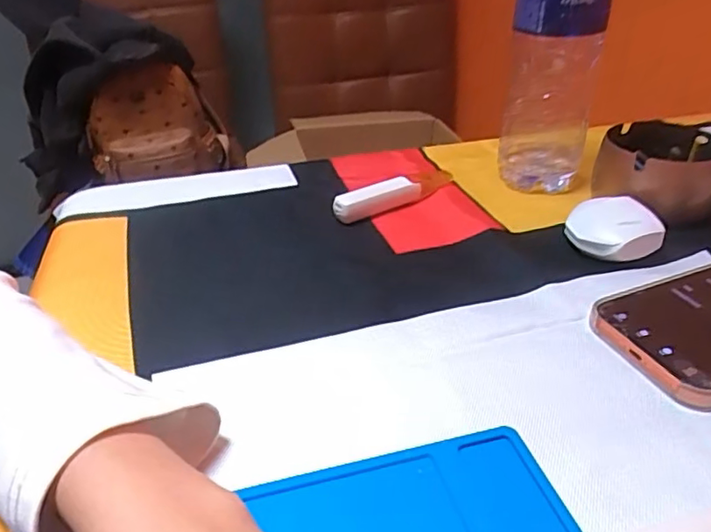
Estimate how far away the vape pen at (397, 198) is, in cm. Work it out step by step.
Edge pixels: (333, 213), (451, 175)
Real size across the view ≈ 9.5 cm
Size in pixels = √((451 − 333)² + (213 − 175)²) = 124 px
Focal length ≈ 600 px
Distance from the camera = focal length × real size ÷ size in pixels = 600 × 9.5 ÷ 124 = 46.0 cm
